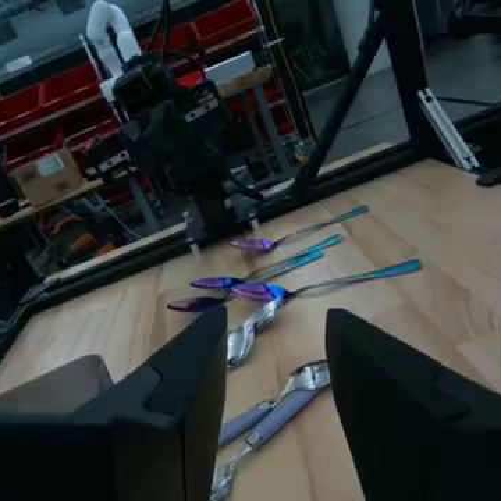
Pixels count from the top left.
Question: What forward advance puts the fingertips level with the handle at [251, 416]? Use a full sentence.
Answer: Along where the gripper points, the separation between its tips and the handle at [251, 416] is 0.195 meters.

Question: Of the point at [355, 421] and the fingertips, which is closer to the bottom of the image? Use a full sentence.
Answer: The point at [355, 421] is nearer the bottom of the image than the fingertips.

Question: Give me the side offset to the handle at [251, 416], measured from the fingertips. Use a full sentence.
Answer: To line the gripper up with the handle at [251, 416], it needs to move 0.005 meters left.

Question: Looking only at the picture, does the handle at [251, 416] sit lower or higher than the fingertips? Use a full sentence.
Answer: The handle at [251, 416] is lower in the picture.

